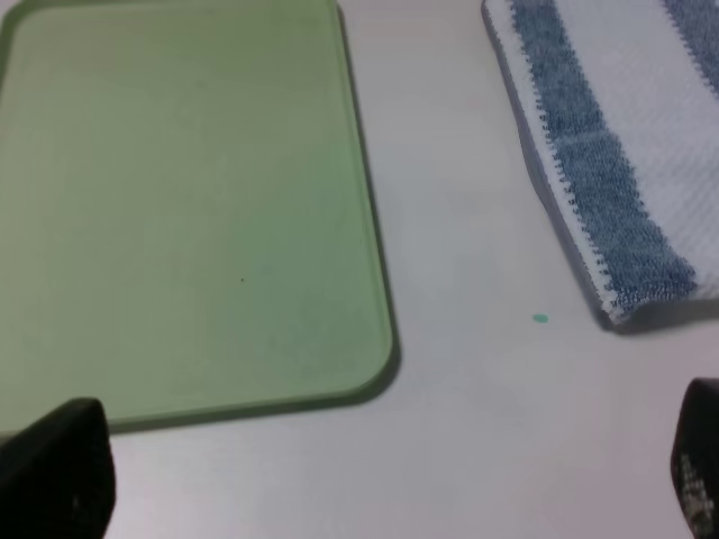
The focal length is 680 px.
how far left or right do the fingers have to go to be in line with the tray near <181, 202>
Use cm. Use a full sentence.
Laterally, the tray near <181, 202> lies away from the gripper tips by 12.1 cm left.
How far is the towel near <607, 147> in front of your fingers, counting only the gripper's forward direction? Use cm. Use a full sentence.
The approach depth from the fingertips to the towel near <607, 147> is about 33.3 cm.
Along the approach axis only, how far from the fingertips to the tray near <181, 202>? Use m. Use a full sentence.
Depth-wise, along the approach, the tray near <181, 202> lies in front of the fingers by 0.326 m.
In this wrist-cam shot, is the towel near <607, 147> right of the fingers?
Yes
